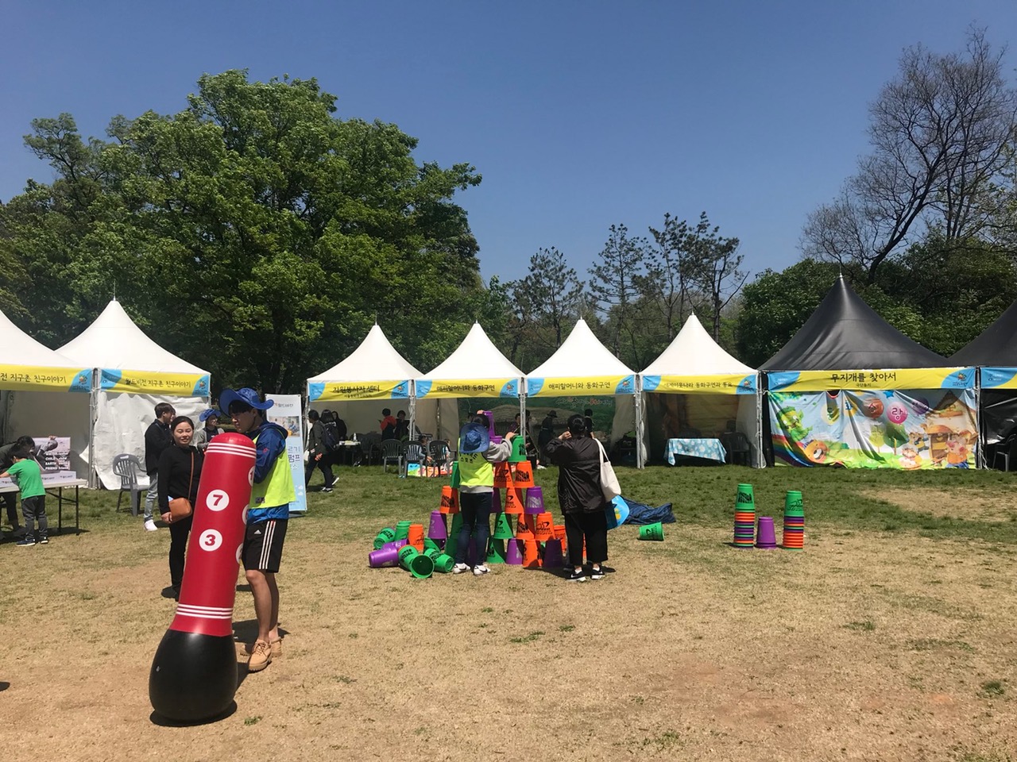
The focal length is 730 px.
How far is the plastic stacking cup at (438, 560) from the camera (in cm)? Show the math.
Edge pixels: (425, 550), (451, 570)
True size ≈ 33.4 cm
Size in the image = √((451 - 425)² + (570 - 550)²) = 33 px
Distance from the camera = focal length · true size / size in the image = 730 · 33.4 / 33 = 738.8 cm
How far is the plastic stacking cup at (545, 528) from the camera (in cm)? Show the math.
Edge pixels: (543, 512), (545, 542)
True size ≈ 31.7 cm
Size in the image = √((545 - 543)² + (542 - 512)²) = 30 px
Distance from the camera = focal length · true size / size in the image = 730 · 31.7 / 30 = 771.4 cm
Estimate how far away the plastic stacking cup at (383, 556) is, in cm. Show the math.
Edge pixels: (368, 556), (398, 556)
True size ≈ 31.3 cm
Size in the image = 398 - 368 = 30 px
Distance from the camera = focal length · true size / size in the image = 730 · 31.3 / 30 = 761.6 cm
